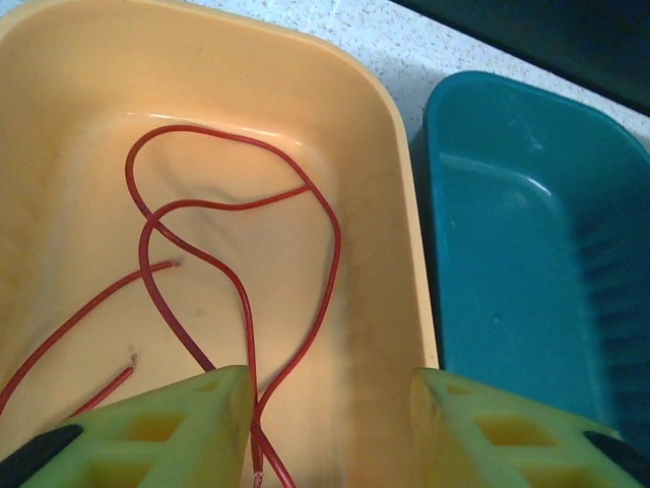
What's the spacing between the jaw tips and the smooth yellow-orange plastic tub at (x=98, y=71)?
About 6.9 inches.
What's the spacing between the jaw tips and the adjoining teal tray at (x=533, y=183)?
About 10.0 inches.
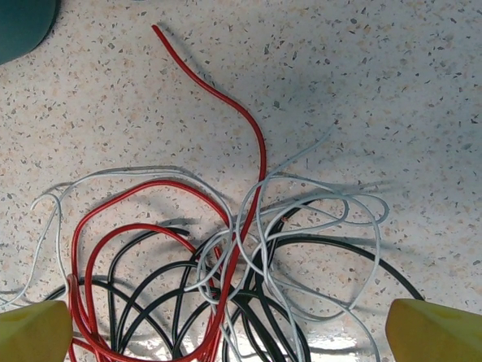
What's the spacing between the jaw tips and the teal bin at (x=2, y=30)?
About 7.8 inches.
